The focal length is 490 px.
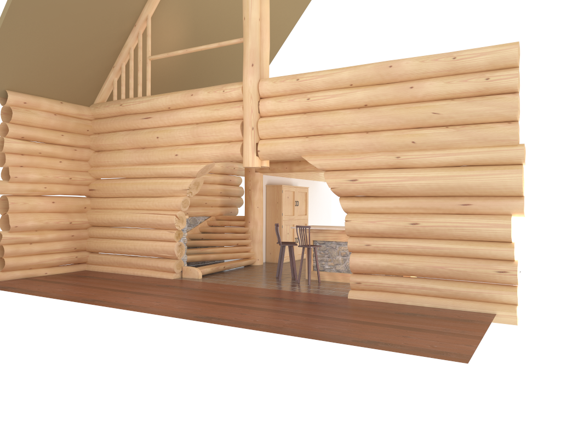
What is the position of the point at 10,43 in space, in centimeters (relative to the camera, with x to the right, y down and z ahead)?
(-584, -361, 1050)

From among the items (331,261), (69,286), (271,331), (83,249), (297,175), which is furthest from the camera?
(297,175)

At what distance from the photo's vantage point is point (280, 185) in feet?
48.9

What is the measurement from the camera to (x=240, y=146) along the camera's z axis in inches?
419

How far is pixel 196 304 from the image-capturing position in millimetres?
8630

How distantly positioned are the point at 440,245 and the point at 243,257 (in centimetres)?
681

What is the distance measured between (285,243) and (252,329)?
16.0 ft

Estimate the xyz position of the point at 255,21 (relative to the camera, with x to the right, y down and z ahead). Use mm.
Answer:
(-546, -4054, 10405)

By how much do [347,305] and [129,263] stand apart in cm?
625

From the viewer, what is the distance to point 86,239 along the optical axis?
13.2 m

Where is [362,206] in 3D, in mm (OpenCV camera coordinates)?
(1573, -68, 9329)

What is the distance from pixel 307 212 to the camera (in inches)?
644

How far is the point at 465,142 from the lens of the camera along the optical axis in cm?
834

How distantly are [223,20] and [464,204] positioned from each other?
9.47 meters

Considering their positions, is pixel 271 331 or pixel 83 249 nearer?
pixel 271 331

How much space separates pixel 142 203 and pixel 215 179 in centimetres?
314

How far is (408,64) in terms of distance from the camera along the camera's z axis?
348 inches

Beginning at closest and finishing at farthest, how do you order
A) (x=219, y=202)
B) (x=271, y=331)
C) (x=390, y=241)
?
(x=271, y=331) → (x=390, y=241) → (x=219, y=202)

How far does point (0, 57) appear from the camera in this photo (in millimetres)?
10562

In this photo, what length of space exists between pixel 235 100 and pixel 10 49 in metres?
5.00

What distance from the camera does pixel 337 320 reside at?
7459mm

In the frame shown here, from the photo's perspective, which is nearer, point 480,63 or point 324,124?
point 480,63
